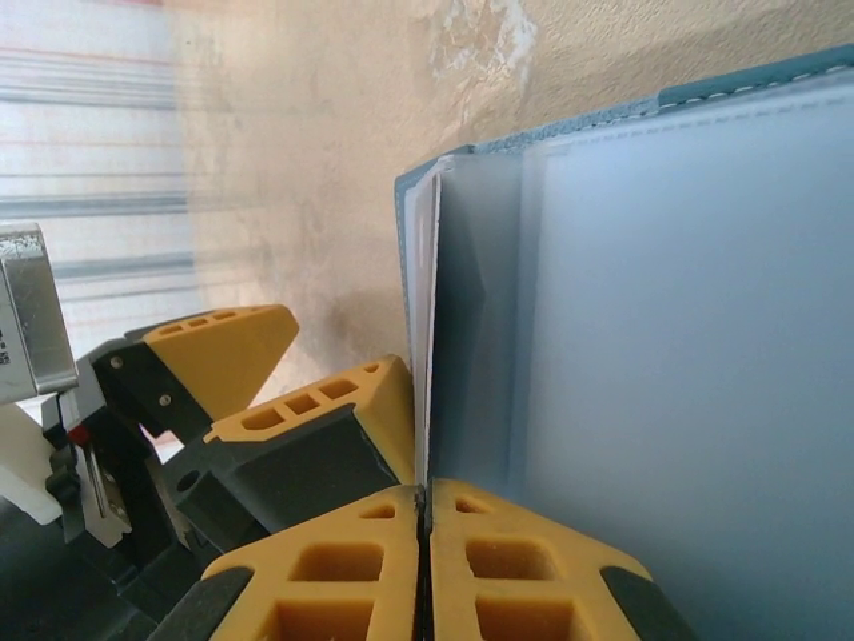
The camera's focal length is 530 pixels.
> pointing at the holder at (667, 334): required horizontal and vertical move
Spell it out.
thirty-nine millimetres right, thirty-two millimetres up
> How far ahead, along the approach direction, is the holder at (667, 334) from the gripper fingers? Spell it out.
six millimetres
